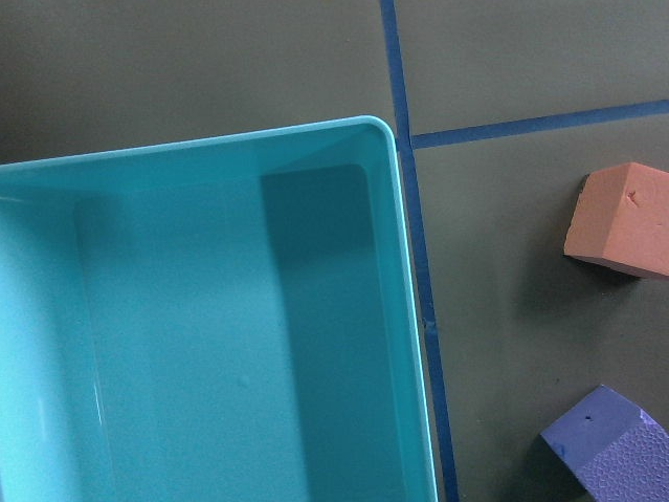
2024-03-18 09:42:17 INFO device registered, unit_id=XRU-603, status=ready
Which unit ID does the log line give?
The unit ID in the log line is XRU-603.
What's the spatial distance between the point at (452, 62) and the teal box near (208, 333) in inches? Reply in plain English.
Best guess: 10.6 inches.
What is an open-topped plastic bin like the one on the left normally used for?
Holding or storing things
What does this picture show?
An empty, open-topped container sits on a grey surface marked with strips of tape, with two colored blocks to its right.
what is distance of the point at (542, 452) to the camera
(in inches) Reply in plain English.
About 14.4 inches from the camera.
